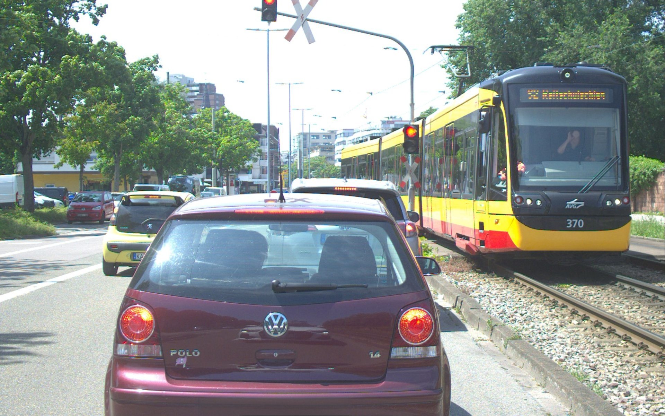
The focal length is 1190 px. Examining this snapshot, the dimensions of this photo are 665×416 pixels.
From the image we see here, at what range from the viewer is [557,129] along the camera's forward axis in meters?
20.0

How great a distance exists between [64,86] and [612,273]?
1262 inches

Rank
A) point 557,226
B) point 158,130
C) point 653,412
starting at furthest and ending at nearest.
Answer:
1. point 158,130
2. point 557,226
3. point 653,412

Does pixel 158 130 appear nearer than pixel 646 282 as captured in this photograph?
No

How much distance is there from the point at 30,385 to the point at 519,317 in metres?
6.78

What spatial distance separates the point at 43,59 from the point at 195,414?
158 ft

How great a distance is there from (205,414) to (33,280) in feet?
47.9

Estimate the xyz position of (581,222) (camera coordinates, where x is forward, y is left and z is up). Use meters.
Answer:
(19.42, -4.11, -0.31)

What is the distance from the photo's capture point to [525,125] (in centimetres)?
2011

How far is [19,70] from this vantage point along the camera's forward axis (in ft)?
157

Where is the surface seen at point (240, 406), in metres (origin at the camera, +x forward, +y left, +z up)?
(5.13, 0.39, -0.87)

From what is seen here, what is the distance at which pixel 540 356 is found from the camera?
1021 cm

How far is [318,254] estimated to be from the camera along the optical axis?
5158 mm

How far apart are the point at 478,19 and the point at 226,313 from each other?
71.1 m

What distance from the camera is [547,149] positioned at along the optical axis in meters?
21.7

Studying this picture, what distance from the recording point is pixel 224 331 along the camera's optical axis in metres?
5.20

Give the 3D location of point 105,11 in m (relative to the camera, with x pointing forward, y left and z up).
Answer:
(52.25, 9.92, 8.38)

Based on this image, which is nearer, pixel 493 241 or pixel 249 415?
pixel 249 415

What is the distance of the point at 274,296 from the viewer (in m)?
5.09

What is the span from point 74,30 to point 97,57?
80.6 inches

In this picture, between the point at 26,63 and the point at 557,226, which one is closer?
the point at 557,226

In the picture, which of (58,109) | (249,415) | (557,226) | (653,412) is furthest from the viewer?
(58,109)

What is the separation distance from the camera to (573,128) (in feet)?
65.9
